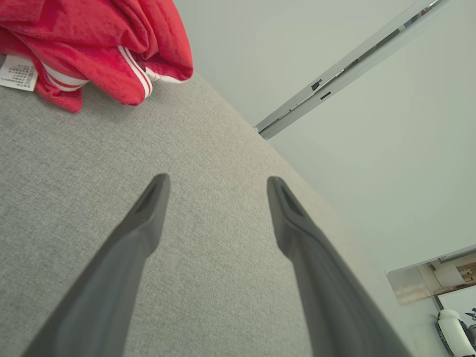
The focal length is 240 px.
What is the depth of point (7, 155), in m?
0.151
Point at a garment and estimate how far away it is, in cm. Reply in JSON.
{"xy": [112, 42], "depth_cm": 18.9}
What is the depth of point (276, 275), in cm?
27.5
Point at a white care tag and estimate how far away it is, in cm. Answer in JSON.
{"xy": [18, 75], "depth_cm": 17.3}
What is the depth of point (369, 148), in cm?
88.4
